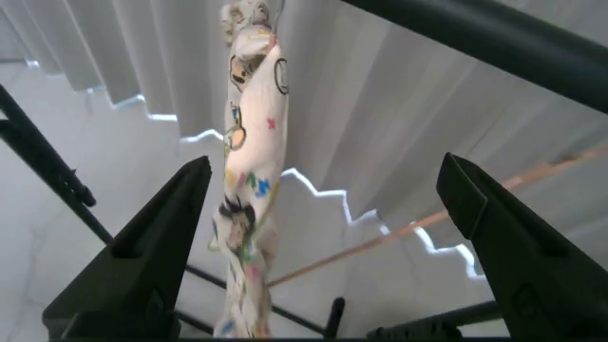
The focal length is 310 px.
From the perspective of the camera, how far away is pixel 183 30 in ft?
3.126

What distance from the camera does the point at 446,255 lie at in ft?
4.230

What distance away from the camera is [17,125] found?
1.512 feet

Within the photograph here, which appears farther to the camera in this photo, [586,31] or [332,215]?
[332,215]

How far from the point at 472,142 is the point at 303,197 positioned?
685mm

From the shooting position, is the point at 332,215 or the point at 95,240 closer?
the point at 95,240

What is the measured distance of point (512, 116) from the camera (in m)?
0.734

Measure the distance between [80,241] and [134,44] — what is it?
71.5 centimetres

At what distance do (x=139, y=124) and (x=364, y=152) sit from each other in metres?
0.975

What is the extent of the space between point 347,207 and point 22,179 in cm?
124.7

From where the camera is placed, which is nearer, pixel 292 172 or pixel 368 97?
pixel 368 97

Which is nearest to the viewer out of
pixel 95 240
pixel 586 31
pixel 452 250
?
pixel 586 31

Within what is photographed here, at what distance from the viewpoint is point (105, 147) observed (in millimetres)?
1247

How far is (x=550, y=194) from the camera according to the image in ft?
2.833

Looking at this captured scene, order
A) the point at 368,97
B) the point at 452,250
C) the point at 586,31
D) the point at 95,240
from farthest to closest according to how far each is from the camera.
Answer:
the point at 452,250, the point at 95,240, the point at 368,97, the point at 586,31

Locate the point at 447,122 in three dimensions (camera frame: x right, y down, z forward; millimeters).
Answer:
(392, -134, 819)

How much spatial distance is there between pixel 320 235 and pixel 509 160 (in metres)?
0.698

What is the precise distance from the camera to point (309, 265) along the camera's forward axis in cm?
116.8

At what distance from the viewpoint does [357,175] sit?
1.161 m

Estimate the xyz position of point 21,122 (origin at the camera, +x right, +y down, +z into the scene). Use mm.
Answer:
(-428, -77, 461)

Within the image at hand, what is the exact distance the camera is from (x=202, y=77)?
1.099 metres

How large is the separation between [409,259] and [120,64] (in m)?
1.401

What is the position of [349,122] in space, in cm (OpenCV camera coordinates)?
(14.8, -15.7, 96.3)
